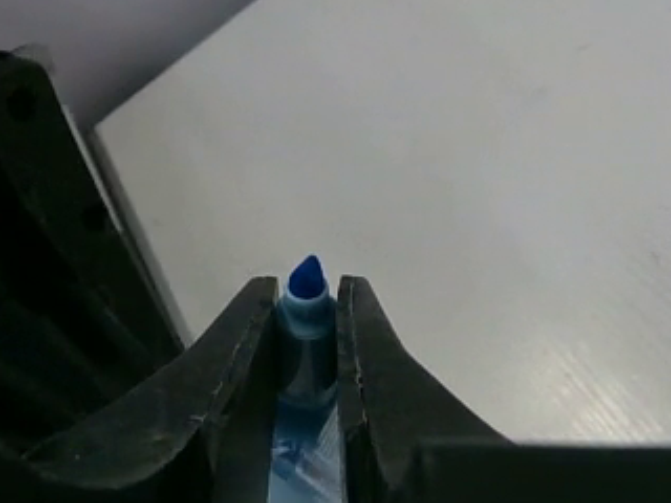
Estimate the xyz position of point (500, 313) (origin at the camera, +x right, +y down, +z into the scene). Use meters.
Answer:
(0.088, 0.033, 0.445)

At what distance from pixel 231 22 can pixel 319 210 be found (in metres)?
0.253

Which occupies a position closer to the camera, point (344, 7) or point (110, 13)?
point (344, 7)

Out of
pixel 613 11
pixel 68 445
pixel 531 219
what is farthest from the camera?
pixel 613 11

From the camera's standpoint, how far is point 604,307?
1.378 ft

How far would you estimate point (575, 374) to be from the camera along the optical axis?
40.9cm

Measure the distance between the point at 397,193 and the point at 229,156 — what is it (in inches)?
6.15

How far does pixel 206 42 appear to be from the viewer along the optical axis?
71.1 centimetres

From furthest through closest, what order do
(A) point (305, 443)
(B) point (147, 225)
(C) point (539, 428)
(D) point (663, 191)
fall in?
(B) point (147, 225) > (D) point (663, 191) > (C) point (539, 428) > (A) point (305, 443)

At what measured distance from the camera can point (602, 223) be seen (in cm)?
44.5

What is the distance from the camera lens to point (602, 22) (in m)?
0.518

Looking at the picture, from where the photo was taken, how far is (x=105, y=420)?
85 mm

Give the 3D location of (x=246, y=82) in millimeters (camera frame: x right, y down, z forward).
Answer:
(-71, -136, 655)

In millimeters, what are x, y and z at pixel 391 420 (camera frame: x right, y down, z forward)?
(6, 17, 84)

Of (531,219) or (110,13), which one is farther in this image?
(110,13)

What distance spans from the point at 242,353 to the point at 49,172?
0.109 metres

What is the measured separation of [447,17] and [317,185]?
0.158m

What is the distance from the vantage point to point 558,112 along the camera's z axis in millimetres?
496

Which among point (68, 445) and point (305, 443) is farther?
point (305, 443)

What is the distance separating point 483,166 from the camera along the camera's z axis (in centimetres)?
50.2

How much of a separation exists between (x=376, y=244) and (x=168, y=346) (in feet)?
1.019

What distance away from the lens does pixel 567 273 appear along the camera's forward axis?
1.439 feet

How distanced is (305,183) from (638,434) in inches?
10.88
